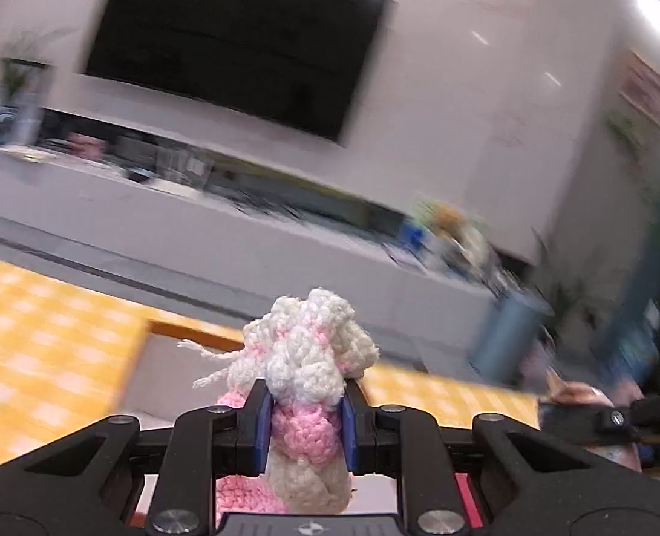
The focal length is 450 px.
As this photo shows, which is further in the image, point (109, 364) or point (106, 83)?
point (106, 83)

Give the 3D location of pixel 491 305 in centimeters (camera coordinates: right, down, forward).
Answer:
(73.2, 16.7, 194.7)

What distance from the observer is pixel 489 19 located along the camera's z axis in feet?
5.721

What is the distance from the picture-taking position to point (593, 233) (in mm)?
2150

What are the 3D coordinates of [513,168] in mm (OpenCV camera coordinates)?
(877, -478, 1996)

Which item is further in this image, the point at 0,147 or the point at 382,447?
the point at 0,147

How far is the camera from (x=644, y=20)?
5.797ft

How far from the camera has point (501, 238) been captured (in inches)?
83.26

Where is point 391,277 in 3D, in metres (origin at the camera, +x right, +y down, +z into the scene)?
(0.253, 0.041, 1.859)

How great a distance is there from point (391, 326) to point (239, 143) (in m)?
1.016

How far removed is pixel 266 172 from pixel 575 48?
5.404ft

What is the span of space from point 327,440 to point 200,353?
0.301 m

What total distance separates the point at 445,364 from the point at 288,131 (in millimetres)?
1180

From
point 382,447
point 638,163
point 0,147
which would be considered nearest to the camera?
point 382,447

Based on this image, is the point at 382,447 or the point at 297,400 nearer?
the point at 382,447

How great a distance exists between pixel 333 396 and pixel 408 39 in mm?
1953

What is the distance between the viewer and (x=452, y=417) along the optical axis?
0.640 metres

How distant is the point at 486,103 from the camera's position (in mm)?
1877

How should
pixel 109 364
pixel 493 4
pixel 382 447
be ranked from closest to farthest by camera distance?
1. pixel 382 447
2. pixel 109 364
3. pixel 493 4

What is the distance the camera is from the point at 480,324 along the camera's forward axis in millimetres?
1975

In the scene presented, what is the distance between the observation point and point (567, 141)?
77.40 inches

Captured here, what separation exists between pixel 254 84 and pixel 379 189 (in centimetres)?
70.9

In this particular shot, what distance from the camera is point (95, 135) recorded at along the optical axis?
1.733 metres
